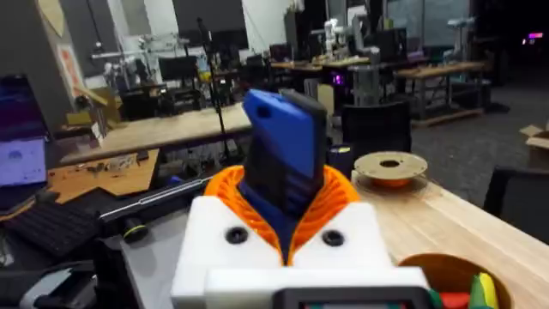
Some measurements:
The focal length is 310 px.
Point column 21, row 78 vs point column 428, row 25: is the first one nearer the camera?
Yes.
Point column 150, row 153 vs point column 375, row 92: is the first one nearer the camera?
Yes.
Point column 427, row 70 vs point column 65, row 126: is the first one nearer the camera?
No.
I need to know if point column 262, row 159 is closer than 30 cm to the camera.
Yes.
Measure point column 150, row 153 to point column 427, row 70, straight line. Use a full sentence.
In the real scene, point column 150, row 153 and point column 427, row 70 are separated by 337 cm, point to point.
